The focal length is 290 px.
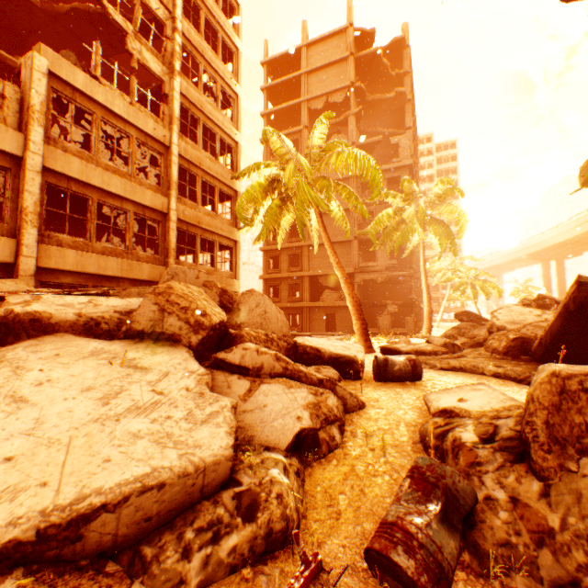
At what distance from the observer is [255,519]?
2352 mm

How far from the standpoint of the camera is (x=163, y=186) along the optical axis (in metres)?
12.8

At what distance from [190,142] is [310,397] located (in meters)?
14.4

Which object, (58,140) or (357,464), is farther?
(58,140)

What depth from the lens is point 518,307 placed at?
369 inches

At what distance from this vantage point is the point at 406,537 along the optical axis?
2107 mm

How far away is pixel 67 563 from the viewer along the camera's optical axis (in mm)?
1958

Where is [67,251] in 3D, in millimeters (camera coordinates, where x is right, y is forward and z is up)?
(-7047, 9148, 1329)

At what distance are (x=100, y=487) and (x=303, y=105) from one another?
36100mm

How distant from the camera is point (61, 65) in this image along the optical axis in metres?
9.18

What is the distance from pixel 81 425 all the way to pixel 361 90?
35.8 metres

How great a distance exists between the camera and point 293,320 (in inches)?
1491

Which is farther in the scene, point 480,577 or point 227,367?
point 227,367

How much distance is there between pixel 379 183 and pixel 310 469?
1075 centimetres

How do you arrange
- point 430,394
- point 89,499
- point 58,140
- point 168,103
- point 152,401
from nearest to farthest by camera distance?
1. point 89,499
2. point 152,401
3. point 430,394
4. point 58,140
5. point 168,103

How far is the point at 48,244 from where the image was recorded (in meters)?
8.80

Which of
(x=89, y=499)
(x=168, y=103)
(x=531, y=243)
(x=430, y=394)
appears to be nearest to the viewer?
(x=89, y=499)

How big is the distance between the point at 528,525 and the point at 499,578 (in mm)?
442

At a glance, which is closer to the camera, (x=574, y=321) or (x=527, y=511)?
(x=527, y=511)

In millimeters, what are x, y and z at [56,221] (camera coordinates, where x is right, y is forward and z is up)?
(-11751, 14547, 3569)

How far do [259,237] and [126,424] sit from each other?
11.7 m

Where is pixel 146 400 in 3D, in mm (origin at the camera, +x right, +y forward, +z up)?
(-1656, 3301, -1191)

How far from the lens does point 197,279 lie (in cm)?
773
